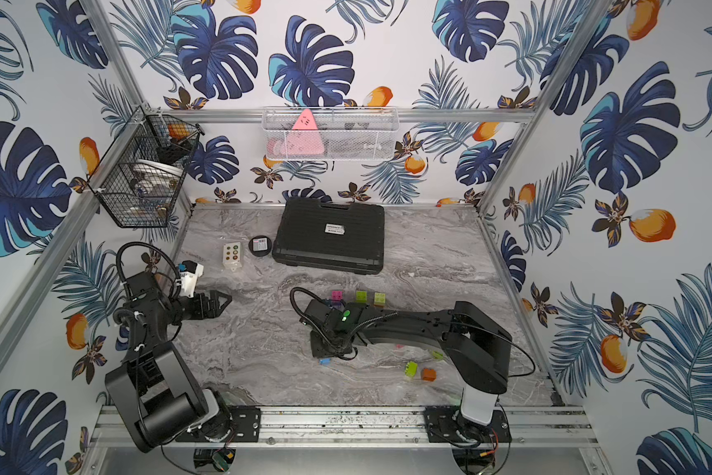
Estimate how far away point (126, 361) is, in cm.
44.7
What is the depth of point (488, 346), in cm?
53.4
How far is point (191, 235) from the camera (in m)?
1.16
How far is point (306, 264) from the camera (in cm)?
105.9
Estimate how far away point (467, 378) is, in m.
0.49
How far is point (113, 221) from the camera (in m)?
0.78
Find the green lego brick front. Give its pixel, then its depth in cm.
(411, 369), 82.6 cm
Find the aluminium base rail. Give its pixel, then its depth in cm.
(347, 428), 76.4 cm
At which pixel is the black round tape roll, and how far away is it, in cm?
(260, 246), 109.0 cm
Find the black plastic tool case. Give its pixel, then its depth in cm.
(306, 228), 106.9 cm
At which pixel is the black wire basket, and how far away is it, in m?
(139, 185), 0.847 m
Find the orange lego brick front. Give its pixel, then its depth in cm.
(427, 374), 83.7 cm
